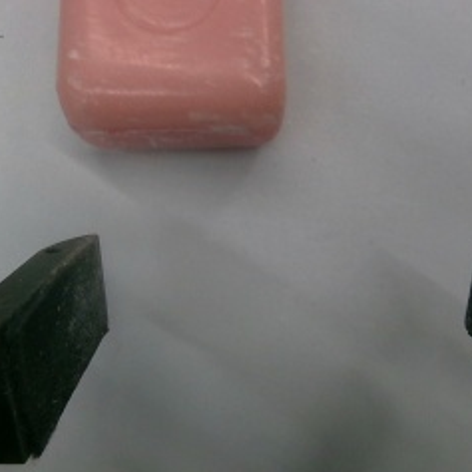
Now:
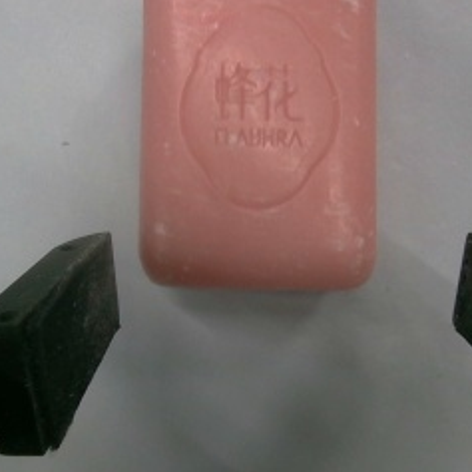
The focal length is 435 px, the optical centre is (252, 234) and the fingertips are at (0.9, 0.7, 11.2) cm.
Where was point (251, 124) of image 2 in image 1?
out of view
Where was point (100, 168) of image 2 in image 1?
[34, 57]
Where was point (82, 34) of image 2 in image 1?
out of view
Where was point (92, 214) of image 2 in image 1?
[25, 100]
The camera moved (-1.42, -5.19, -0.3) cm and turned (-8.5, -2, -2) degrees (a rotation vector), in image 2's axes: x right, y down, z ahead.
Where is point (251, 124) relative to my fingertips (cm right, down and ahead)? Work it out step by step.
Same point in image 1: out of view, so can't triangulate
Depth by eye ≈ 8.8 cm
Right of the camera = (x - centre x) × depth / focal length = (251 - 252) × 8.8 / 435 = 0.0 cm
Down from the camera = (y - centre y) × depth / focal length = (124 - 234) × 8.8 / 435 = -2.2 cm
Offset = (right, down, depth) - fingertips = (0.0, -2.2, 8.8) - (0.9, 0.7, 11.2) = (-0.9, -2.9, -2.4) cm
Between the fingers? no
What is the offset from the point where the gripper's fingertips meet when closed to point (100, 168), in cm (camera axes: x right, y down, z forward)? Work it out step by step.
Same point in image 1: (34, 57)
Lens distortion: small
Corrected for the turn = (34, 57) rotated by (8.5, 2, 2) degrees = (45, -28)
Shift in y = -28 - 168 = -196 px
Pixels from centre = -28 - 234 = -262 px
Depth = (focal length × move down - pixels from centre × move ahead) / shift = (435 × (-5.19) - (-262) × (-0.3)) / (-196) = (-2257.65 - 78.6) / (-196) = -2336.25 / (-196) = 11.9 cm
Right of the camera = (x - centre x) × depth / focal length = (100 - 252) × 11.9 / 435 = -4.2 cm
Down from the camera = (y - centre y) × depth / focal length = (168 - 234) × 11.9 / 435 = -1.8 cm
Offset = (right, down, depth) - fingertips = (-4.2, -1.8, 11.9) - (0.9, 0.7, 11.2) = (-5.1, -2.5, 0.7) cm
Between the fingers? no
